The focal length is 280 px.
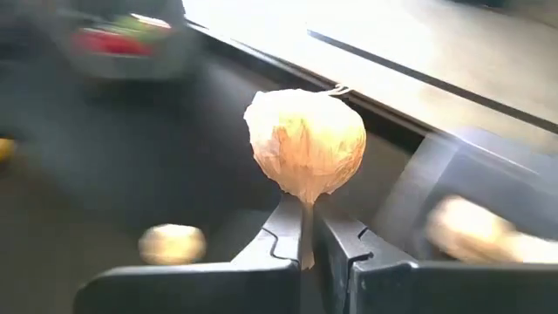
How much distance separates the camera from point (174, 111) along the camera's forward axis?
0.369m

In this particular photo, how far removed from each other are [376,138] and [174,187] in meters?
0.229

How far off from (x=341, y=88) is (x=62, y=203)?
1.101 feet

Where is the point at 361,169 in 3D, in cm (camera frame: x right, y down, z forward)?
(8.2, 1.2, 30.1)

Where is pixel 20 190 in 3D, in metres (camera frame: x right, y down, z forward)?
(-0.286, 0.035, 0.304)

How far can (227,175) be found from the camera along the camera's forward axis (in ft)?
0.998

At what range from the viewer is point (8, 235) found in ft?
0.898

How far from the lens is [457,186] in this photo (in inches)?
10.90

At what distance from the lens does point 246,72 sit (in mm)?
411

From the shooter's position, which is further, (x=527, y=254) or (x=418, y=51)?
(x=418, y=51)

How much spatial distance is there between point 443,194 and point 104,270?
0.323 metres

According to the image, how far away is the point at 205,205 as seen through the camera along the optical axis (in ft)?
0.932

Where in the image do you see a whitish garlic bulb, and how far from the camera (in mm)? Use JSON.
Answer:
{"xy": [304, 143], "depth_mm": 104}

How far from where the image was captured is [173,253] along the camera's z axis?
0.236 metres

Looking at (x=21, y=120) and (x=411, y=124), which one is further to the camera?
(x=21, y=120)

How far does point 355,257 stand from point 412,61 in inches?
78.47

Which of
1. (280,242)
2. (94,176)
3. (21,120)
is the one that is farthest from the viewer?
(21,120)

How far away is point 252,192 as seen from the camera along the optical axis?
291mm
